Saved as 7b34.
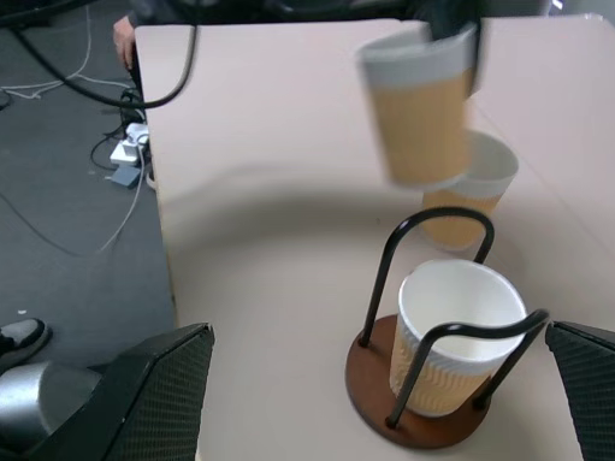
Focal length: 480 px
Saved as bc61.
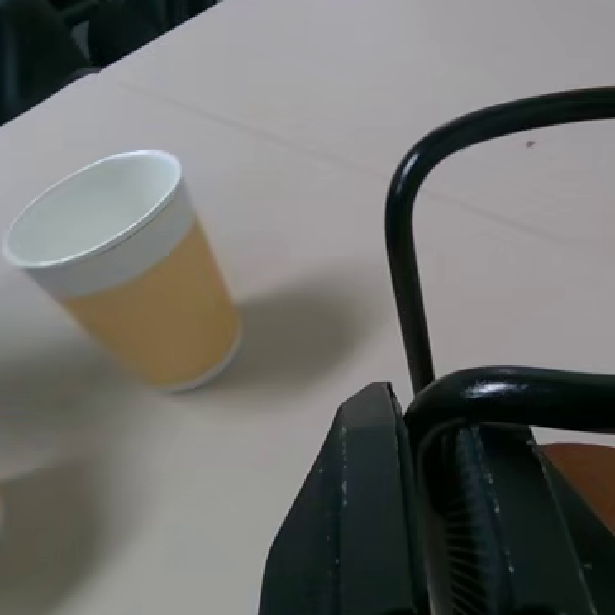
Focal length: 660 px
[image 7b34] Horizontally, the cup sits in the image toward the right.
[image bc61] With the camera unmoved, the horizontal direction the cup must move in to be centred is right.
